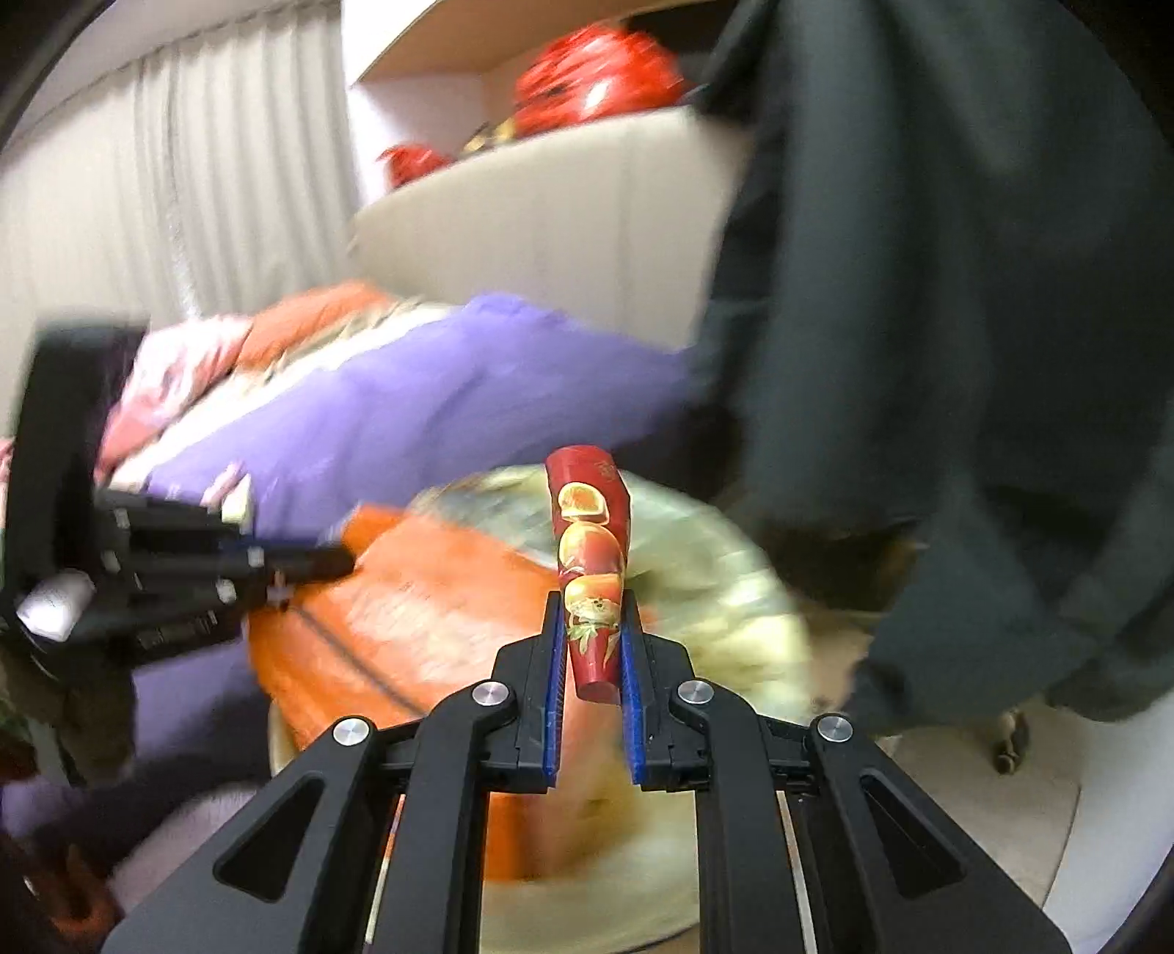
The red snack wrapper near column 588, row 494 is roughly 0.6 in across.
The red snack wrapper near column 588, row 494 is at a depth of 5.1 in.
